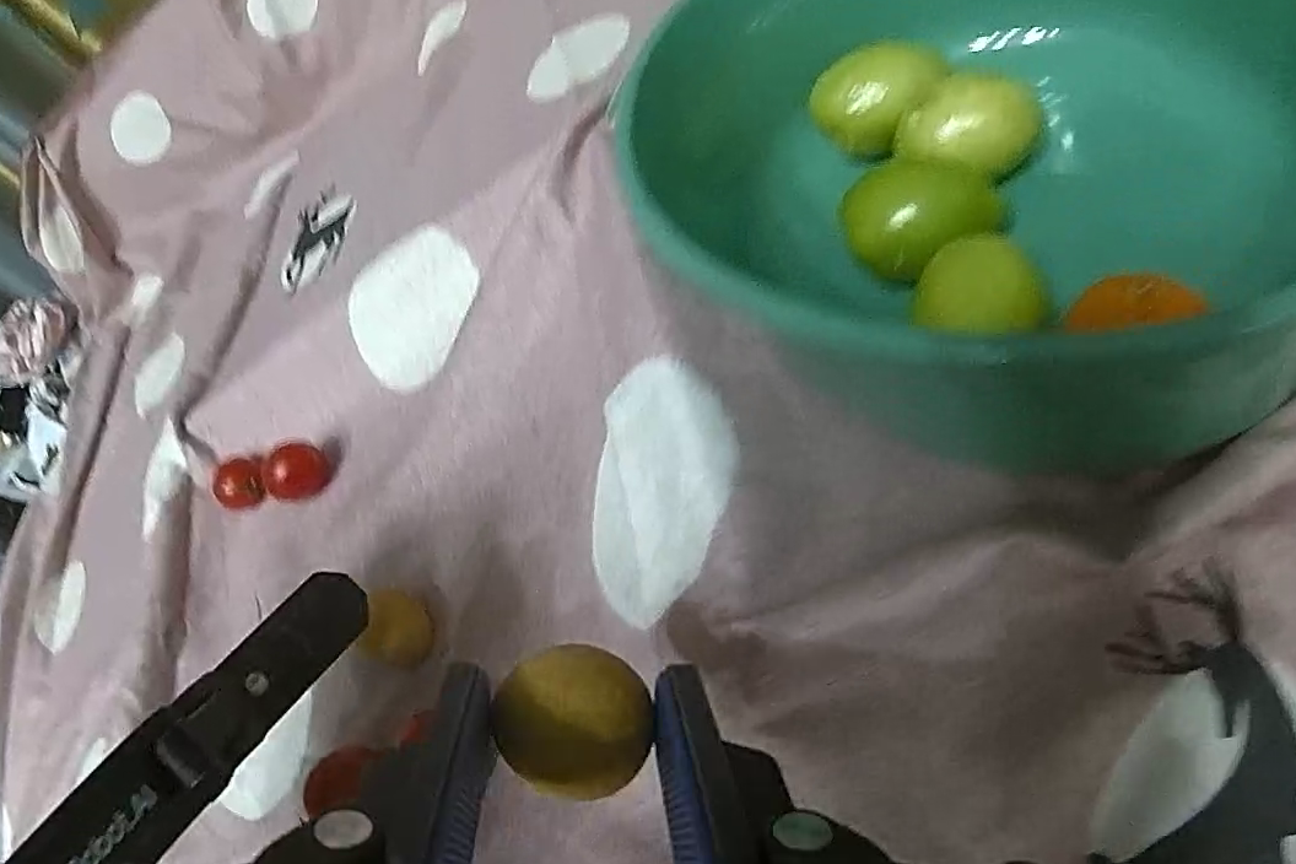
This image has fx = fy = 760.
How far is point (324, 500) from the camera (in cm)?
31.7
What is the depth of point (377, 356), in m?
0.33
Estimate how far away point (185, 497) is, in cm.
35.9
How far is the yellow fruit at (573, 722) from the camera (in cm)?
12.2
